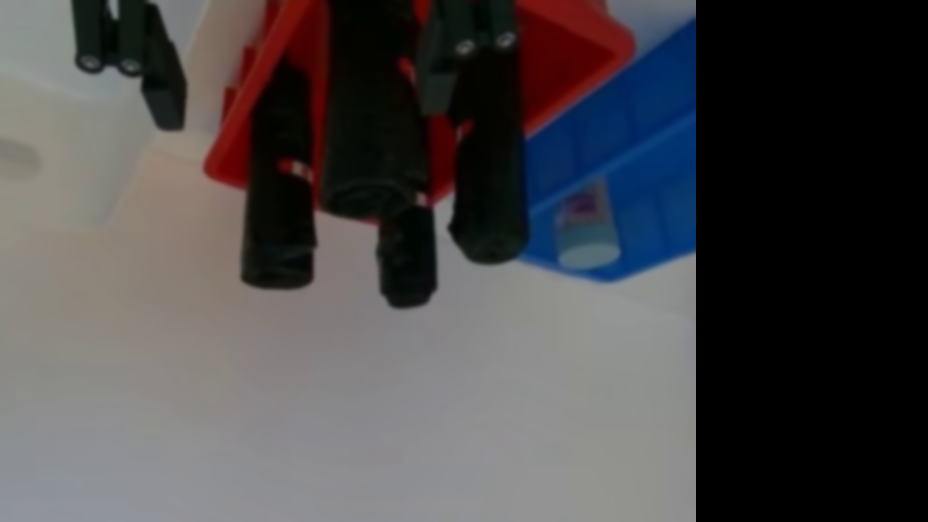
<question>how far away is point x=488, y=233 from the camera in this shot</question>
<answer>30.2 cm.</answer>
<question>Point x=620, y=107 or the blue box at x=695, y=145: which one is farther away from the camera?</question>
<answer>The blue box at x=695, y=145.</answer>
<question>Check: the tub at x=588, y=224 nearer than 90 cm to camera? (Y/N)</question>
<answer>Y.</answer>
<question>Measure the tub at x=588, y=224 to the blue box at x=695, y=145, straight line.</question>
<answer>11.1 cm.</answer>
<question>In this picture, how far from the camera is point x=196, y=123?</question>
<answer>48.0 cm.</answer>
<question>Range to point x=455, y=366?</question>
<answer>59.9 cm.</answer>
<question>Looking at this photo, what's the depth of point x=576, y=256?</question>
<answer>50.1 cm.</answer>
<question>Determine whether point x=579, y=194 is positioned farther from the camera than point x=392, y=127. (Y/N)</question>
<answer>Y.</answer>
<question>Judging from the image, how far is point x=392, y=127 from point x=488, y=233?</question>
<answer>7.8 cm.</answer>
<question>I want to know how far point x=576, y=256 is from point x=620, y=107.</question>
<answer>13.8 cm.</answer>
